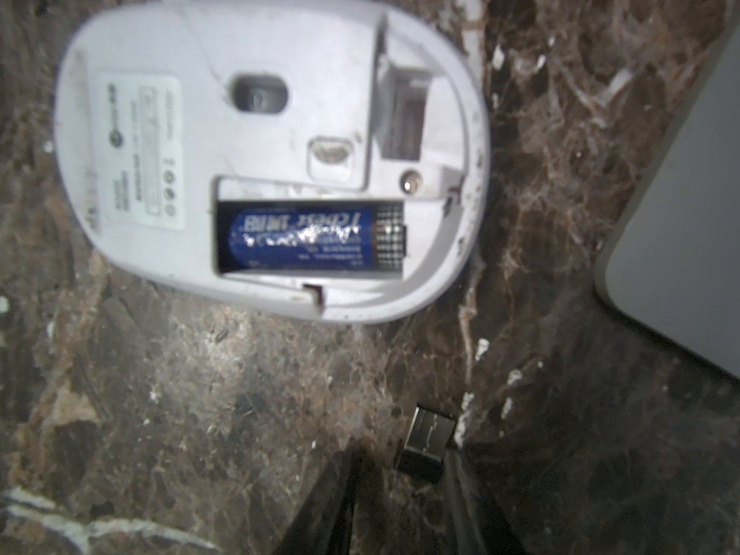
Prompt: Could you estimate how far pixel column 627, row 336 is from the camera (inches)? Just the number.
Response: 3.4

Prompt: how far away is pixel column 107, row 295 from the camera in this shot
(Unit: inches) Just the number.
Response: 4.0

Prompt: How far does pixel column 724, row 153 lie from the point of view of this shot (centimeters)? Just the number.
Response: 7.3

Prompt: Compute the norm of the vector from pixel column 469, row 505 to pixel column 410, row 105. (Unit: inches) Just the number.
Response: 3.2

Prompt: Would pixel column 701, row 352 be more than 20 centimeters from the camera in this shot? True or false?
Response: False

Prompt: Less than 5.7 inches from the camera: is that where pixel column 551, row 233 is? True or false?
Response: True

